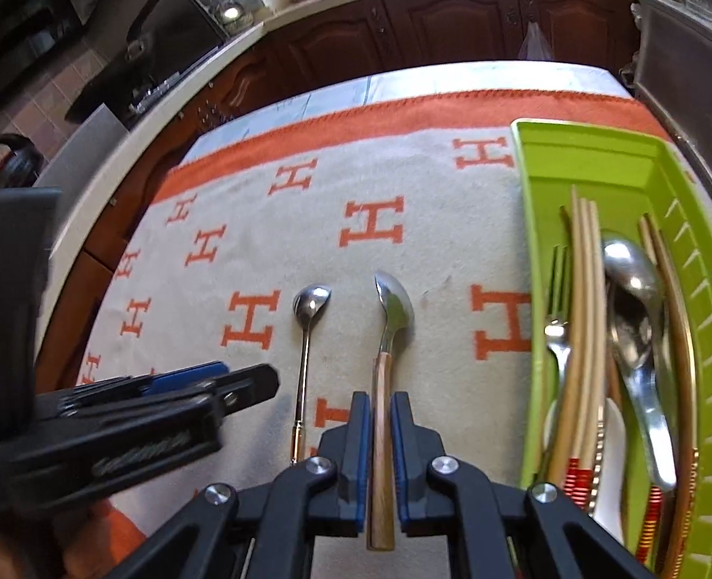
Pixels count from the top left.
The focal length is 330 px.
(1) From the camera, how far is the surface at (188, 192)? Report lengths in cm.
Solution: 38.1 cm, roughly.
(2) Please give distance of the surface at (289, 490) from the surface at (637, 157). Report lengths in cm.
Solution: I get 26.7 cm.
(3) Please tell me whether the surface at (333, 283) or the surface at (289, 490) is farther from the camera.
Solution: The surface at (333, 283) is further away.
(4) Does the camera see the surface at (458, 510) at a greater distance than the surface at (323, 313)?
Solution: No.
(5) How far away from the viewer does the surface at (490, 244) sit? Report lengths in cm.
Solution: 18.8 cm from the camera.
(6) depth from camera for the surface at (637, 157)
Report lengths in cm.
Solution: About 15.0 cm from the camera.
